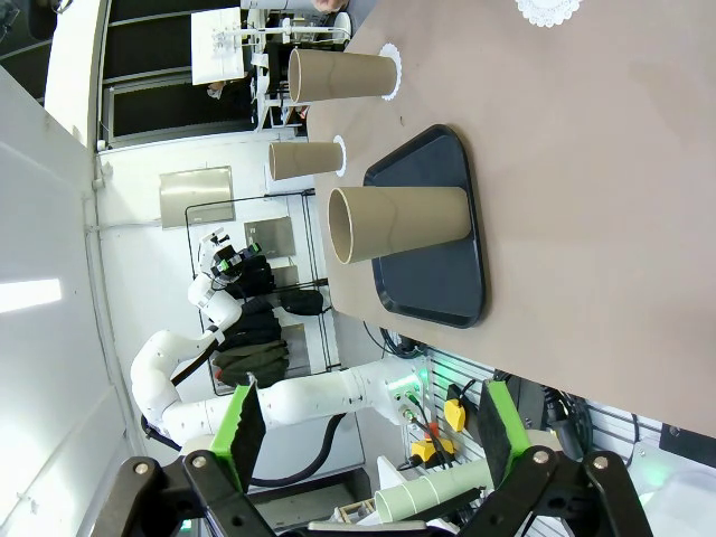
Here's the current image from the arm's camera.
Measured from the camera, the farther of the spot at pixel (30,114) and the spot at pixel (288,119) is the spot at pixel (288,119).
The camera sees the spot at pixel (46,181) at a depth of two hundred forty-one centimetres.
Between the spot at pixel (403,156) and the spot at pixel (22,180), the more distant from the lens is the spot at pixel (22,180).
